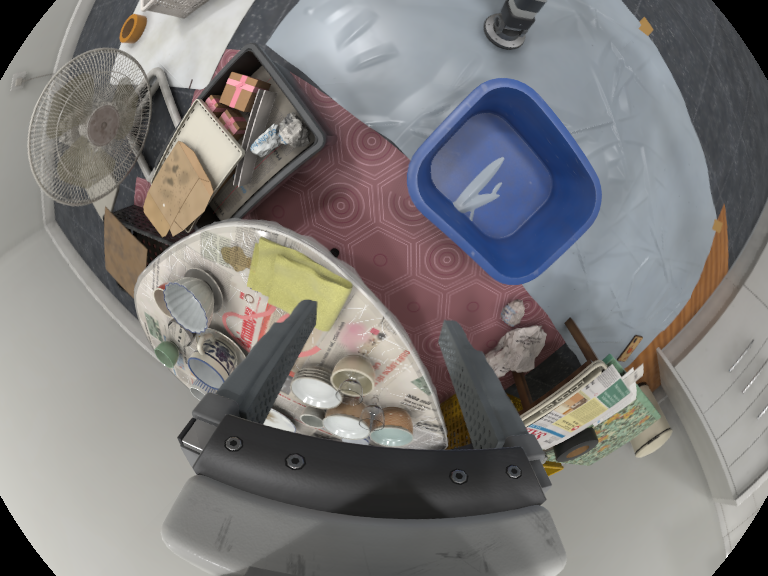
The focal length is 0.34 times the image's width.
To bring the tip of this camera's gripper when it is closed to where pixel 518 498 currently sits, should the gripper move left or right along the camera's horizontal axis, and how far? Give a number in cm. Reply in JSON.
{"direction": "right", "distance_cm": 3.3}

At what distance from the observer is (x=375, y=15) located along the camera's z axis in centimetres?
35.5

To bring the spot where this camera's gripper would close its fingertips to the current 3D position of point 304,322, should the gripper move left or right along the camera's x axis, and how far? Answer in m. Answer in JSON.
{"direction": "left", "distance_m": 0.039}

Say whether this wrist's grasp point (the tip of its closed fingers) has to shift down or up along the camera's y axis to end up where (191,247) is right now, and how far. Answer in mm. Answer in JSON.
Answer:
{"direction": "up", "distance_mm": 92}

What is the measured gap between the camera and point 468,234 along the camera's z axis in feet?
1.686

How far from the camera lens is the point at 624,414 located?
1.631ft

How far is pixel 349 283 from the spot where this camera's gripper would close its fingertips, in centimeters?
20.7

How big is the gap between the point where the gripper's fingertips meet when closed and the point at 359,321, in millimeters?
246

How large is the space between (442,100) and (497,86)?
16.5 centimetres

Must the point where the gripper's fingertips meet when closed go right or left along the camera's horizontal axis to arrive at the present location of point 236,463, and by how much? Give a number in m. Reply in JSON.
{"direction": "left", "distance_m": 0.029}

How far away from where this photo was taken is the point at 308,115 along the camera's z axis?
1.180 feet

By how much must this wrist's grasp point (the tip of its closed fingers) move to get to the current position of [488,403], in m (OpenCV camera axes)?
(0.044, 0.023, -0.077)

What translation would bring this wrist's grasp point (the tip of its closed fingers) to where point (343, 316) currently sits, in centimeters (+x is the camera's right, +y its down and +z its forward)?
(-6.0, 2.2, 23.9)

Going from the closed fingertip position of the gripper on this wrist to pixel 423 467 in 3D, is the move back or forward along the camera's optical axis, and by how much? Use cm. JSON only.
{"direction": "back", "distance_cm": 11.6}

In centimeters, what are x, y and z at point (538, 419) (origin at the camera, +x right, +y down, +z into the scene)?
(34.7, 29.5, 46.8)

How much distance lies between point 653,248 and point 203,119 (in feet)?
4.220

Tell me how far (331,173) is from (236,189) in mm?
225

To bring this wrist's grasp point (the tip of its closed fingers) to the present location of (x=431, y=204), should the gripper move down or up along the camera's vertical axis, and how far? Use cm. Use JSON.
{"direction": "up", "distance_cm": 17.8}

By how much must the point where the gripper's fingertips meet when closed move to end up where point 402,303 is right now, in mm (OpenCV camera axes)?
(56, 22, 580)

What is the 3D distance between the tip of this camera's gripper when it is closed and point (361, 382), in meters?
0.339
